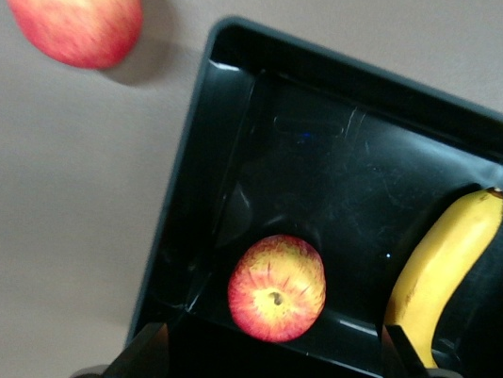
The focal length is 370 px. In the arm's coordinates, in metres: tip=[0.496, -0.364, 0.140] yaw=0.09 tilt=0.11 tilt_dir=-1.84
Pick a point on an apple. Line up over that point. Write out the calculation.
Apple: at (277, 285)
Going straight down, the gripper lands at: (287, 275)
Error right in the image: about -0.007 m
Error up in the image: about -0.006 m
Image right, in the arm's axes = (cos(yaw), sin(yaw)) = (cos(0.09), sin(0.09)) = (0.996, 0.090)
Image up, in the arm's axes = (-sin(yaw), cos(yaw)) = (-0.090, 0.996)
Move = error right * image right + error up * image up = -0.007 * (0.996, 0.090) + (-0.006) * (-0.090, 0.996) = (-0.006, -0.007) m
Goal = tip + move = (0.496, -0.364) + (-0.006, -0.007) = (0.490, -0.371) m
Distance to move = sqrt((-0.006)^2 + (-0.007)^2) = 0.009 m
Lined up to begin with (within 0.02 m)? 0.009 < 0.02, so yes
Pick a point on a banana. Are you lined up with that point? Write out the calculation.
Banana: at (459, 238)
Going straight down, the gripper lands at: (287, 275)
Error right in the image: about 0.123 m
Error up in the image: about 0.018 m
Image right, in the arm's axes = (cos(yaw), sin(yaw)) = (cos(0.09), sin(0.09)) = (0.996, 0.090)
Image up, in the arm's axes = (-sin(yaw), cos(yaw)) = (-0.090, 0.996)
Move = error right * image right + error up * image up = 0.123 * (0.996, 0.090) + 0.018 * (-0.090, 0.996) = (0.121, 0.029) m
Goal = tip + move = (0.496, -0.364) + (0.121, 0.029) = (0.617, -0.335) m
Distance to move = sqrt(0.121^2 + 0.029^2) = 0.124 m
Lined up (within 0.02 m)? 0.124 >= 0.02, so no
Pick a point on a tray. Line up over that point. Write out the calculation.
Tray: at (318, 146)
Going straight down, the gripper lands at: (287, 275)
Error right in the image: about 0.023 m
Error up in the image: about 0.083 m
Image right, in the arm's axes = (cos(yaw), sin(yaw)) = (cos(0.09), sin(0.09)) = (0.996, 0.090)
Image up, in the arm's axes = (-sin(yaw), cos(yaw)) = (-0.090, 0.996)
Move = error right * image right + error up * image up = 0.023 * (0.996, 0.090) + 0.083 * (-0.090, 0.996) = (0.015, 0.085) m
Goal = tip + move = (0.496, -0.364) + (0.015, 0.085) = (0.511, -0.279) m
Distance to move = sqrt(0.015^2 + 0.085^2) = 0.086 m
Lined up to begin with (within 0.02 m)? 0.086 >= 0.02, so no
